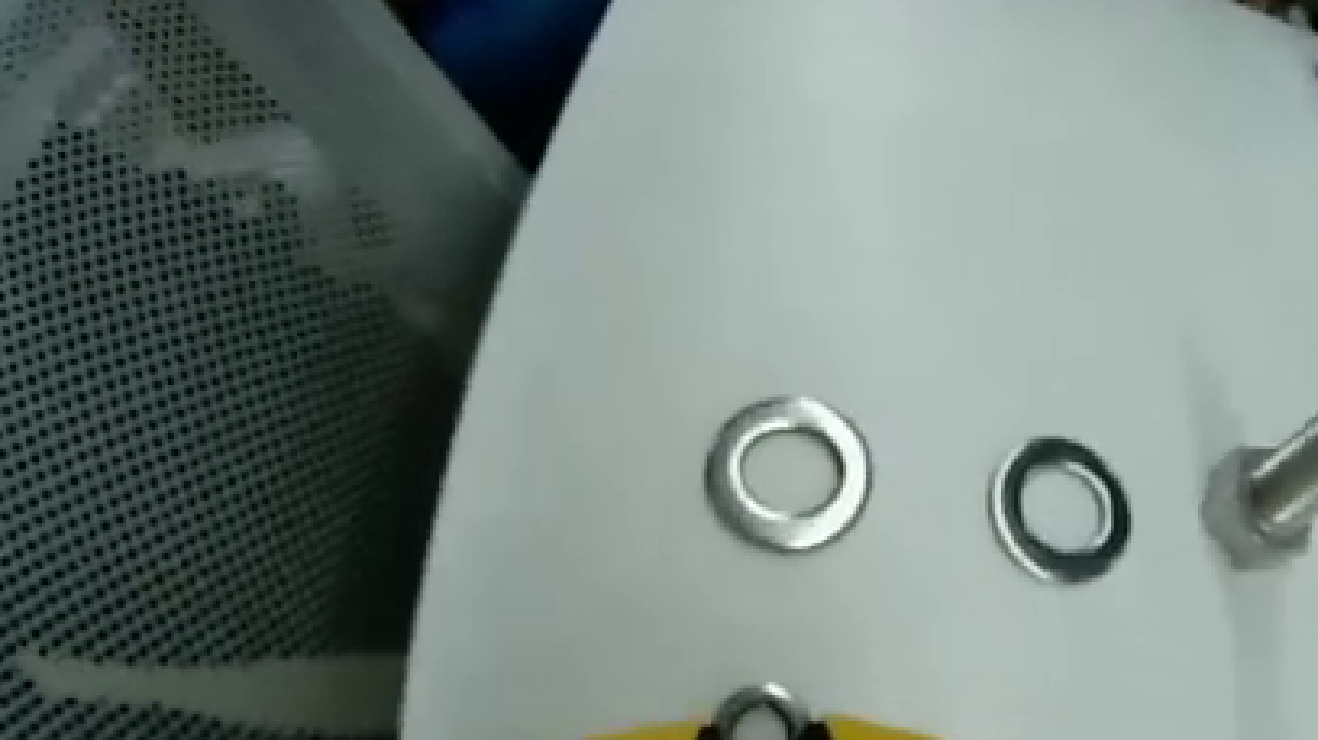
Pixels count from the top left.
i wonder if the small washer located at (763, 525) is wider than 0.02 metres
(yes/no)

yes

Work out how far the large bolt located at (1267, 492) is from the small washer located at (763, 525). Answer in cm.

11.9 centimetres

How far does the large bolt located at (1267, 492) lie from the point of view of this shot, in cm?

Estimated at 12.3 centimetres.

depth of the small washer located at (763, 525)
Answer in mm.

I'd estimate 144 millimetres.

